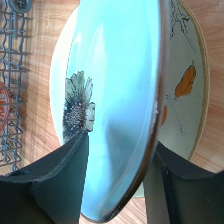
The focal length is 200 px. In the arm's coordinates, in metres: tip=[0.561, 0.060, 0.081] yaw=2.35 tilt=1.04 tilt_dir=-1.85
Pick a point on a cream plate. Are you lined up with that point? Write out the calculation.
Cream plate: at (183, 107)
Going straight down, the gripper lands at: (152, 127)
Error right in the image ≈ 0.037 m
Error up in the image ≈ 0.019 m
Image right, in the arm's axes = (cos(yaw), sin(yaw)) = (cos(2.35), sin(2.35)) = (-0.703, 0.711)
Image up, in the arm's axes = (-sin(yaw), cos(yaw)) = (-0.711, -0.703)
Move = error right × image right + error up × image up = 0.037 × (-0.703, 0.711) + 0.019 × (-0.711, -0.703) = (-0.040, 0.013) m
Goal = tip + move = (0.561, 0.060) + (-0.040, 0.013) = (0.521, 0.073) m
Distance to move = √((-0.040)² + 0.013²) = 0.042 m
Lined up (within 0.02 m)? 0.042 ≥ 0.02, so no
